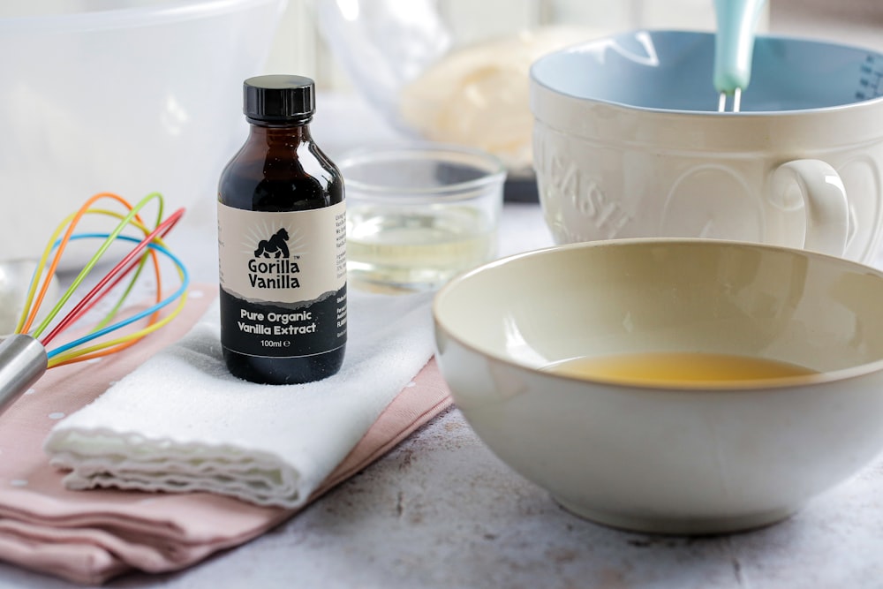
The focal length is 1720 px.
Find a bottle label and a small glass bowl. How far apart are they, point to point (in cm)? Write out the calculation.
Bottle label: pixel (283, 280), depth ~ 63.0 cm
Small glass bowl: pixel (420, 214), depth ~ 82.6 cm
Gap across the image ~ 5.8 cm
Depth gap = 82.6 - 63.0 = 19.6 cm
Distance = sqrt(gap across the image**2 + depth gap**2) = sqrt(5.8**2 + 19.6**2) = 20.4 cm
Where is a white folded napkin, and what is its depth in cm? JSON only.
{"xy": [243, 415], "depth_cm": 60.9}
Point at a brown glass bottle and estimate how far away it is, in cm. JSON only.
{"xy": [282, 243], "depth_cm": 62.6}
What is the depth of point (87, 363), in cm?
69.3
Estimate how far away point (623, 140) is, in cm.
69.0
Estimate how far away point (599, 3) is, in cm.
109.2
